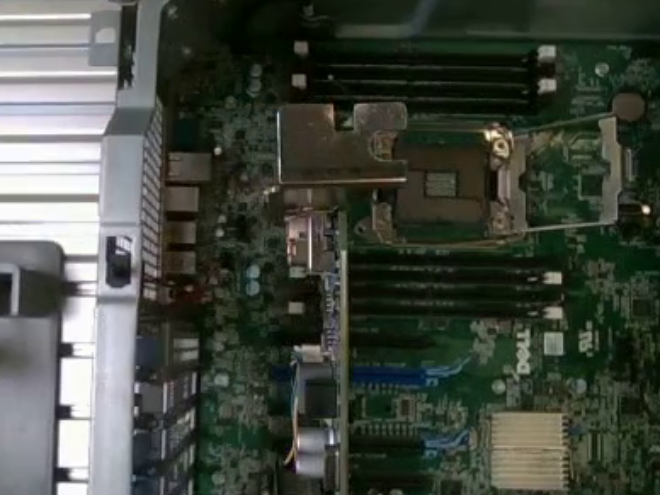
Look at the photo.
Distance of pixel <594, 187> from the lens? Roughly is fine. Somewhere near 17 inches.
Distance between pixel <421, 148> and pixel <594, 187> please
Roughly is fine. Straight line: 4 inches.
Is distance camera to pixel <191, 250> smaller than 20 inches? Yes.
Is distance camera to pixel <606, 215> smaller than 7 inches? No.
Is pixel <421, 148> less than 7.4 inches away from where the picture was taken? No.
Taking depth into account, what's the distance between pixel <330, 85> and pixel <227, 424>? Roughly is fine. Straight line: 8 inches.
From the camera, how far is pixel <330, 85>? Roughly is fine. Looks like 17 inches.
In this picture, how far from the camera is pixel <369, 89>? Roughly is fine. Roughly 17 inches.
